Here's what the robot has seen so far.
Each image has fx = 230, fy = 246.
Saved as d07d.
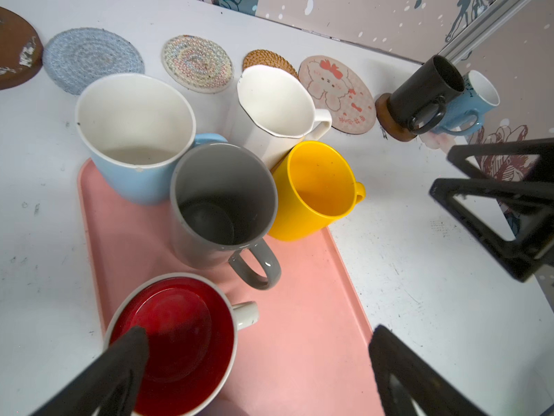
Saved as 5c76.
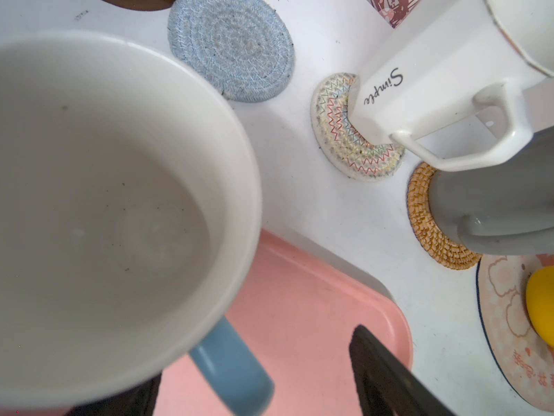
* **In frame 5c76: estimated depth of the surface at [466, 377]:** 228 millimetres
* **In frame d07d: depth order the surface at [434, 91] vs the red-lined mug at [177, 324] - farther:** the surface at [434, 91]
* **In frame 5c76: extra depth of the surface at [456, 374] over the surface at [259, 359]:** 66 millimetres
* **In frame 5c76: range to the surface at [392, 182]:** 239 millimetres
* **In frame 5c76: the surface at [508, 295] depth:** 266 millimetres
